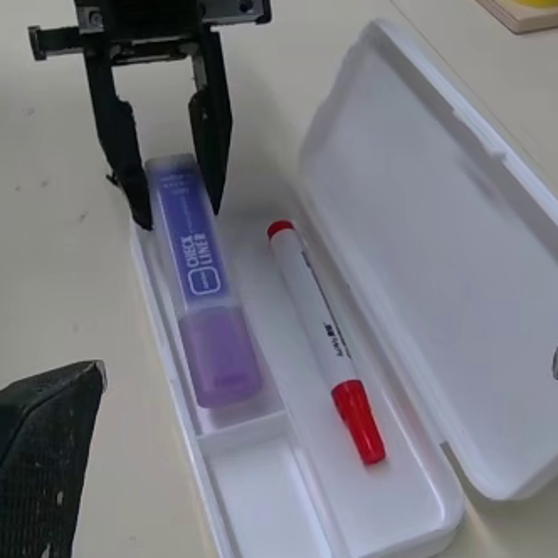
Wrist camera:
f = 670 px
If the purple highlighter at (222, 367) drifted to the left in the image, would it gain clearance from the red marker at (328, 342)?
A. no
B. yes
B.
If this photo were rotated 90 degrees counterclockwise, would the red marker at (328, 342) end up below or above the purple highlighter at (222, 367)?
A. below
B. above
B.
